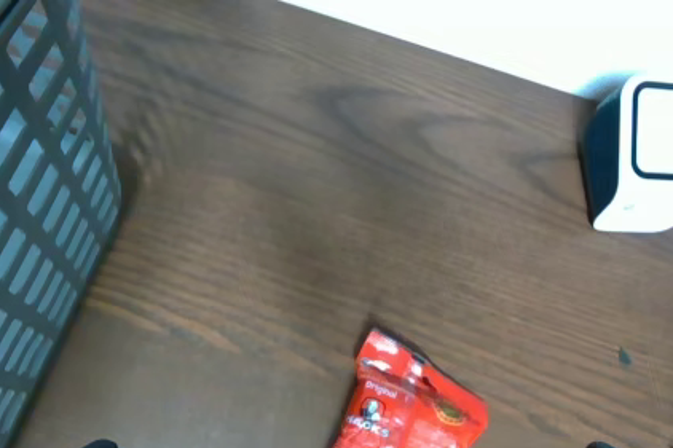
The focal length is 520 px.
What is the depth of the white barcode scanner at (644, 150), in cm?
47.3
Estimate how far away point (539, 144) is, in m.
0.521
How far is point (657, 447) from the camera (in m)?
0.443
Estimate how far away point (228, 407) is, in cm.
39.9
